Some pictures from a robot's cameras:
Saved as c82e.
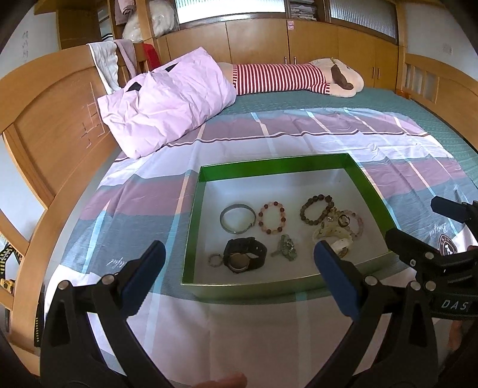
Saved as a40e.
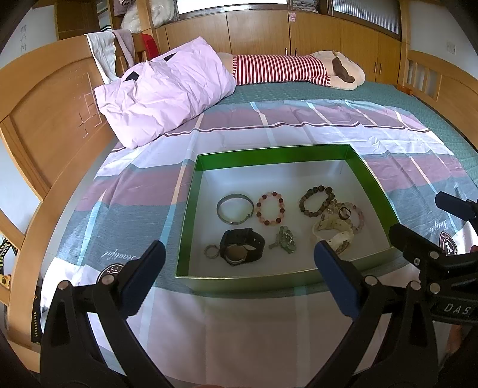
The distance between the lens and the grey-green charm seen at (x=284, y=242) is 24.8 cm.
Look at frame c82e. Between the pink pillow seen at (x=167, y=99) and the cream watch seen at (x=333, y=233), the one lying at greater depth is the pink pillow.
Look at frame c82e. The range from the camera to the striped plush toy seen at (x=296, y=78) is 84.4 cm.
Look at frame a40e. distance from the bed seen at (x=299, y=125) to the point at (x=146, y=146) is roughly 46.4 cm
